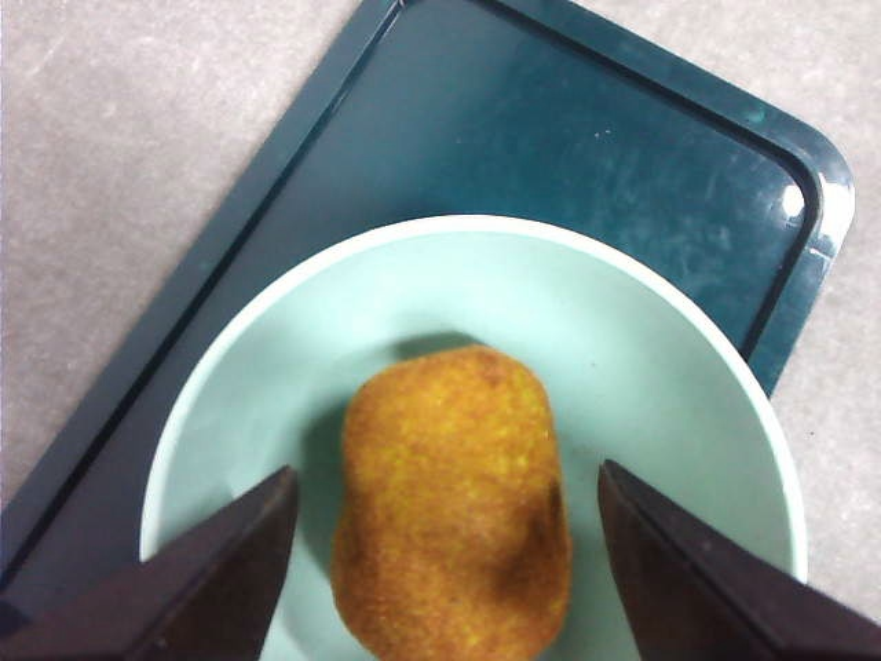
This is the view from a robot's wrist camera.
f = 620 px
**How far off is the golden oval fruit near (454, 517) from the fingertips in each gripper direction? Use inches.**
Travel 0.0 in left, 0.3 in down and 0.0 in back.

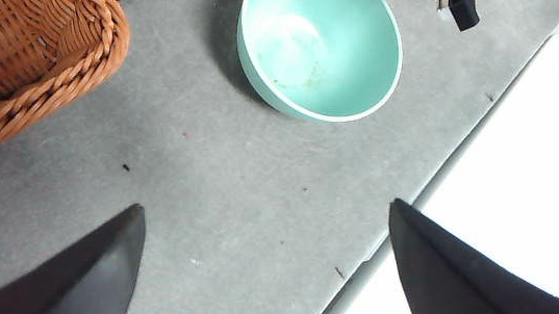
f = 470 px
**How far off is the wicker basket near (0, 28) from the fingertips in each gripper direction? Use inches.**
Travel 6.4 in left, 0.5 in up and 7.0 in forward.

